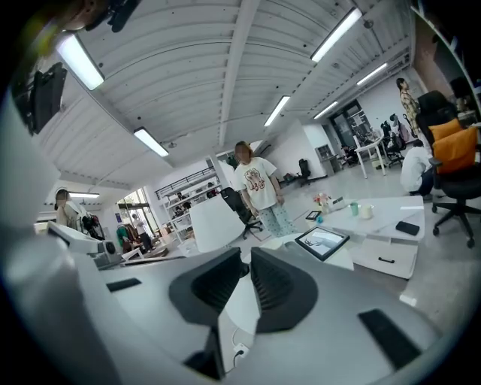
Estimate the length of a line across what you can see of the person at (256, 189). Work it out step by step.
Real size ≈ 48.1 cm
Edge pixels: (241, 194), (278, 183)
Apparent size = sqrt((278 - 241)^2 + (194 - 183)^2) = 39 px
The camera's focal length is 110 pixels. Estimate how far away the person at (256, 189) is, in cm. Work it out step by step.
Distance = focal length * real size / apparent size = 110 * 48.1 / 39 = 135.7 cm
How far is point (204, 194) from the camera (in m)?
3.67
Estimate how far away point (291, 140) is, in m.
4.77
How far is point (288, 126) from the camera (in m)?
4.55
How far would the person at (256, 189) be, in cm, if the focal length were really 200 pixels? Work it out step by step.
Distance = focal length * real size / apparent size = 200 * 48.1 / 39 = 246.7 cm
